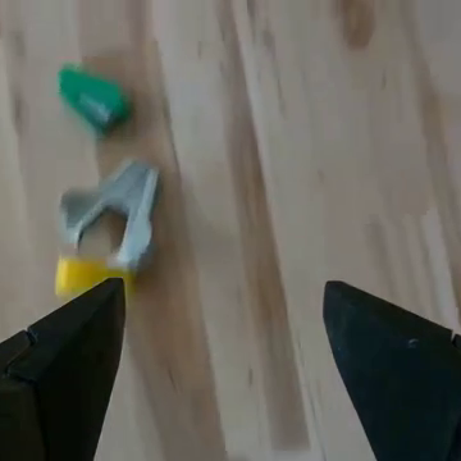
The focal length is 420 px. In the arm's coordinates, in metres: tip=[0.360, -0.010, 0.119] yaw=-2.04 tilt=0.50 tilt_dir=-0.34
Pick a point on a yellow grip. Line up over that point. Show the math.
Yellow grip: pixel (80, 274)
Where the gripper would land: (221, 301)
Gap right in the image ≈ -0.068 m
Gap up in the image ≈ 0.013 m
Image right, in the arm's axes = (cos(yaw), sin(yaw)) = (cos(-2.04), sin(-2.04)) = (-0.452, -0.892)
Image up, in the arm's axes = (-sin(yaw), cos(yaw)) = (0.892, -0.452)
Move = gap right × image right + gap up × image up = -0.068 × (-0.452, -0.892) + 0.013 × (0.892, -0.452) = (0.042, 0.055) m
Target = tip + move = (0.360, -0.010) + (0.042, 0.055) = (0.402, 0.045) m
Distance to move = √(0.042² + 0.055²) = 0.069 m
Already lined up (within 0.02 m)? 0.069 ≥ 0.02, so no
